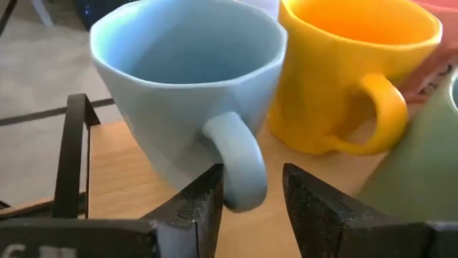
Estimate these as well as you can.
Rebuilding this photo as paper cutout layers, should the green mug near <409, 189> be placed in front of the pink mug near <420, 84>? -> yes
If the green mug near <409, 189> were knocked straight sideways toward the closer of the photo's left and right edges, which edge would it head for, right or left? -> right
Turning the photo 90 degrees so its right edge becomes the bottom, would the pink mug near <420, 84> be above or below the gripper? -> below
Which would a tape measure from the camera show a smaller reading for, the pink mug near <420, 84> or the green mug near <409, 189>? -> the green mug
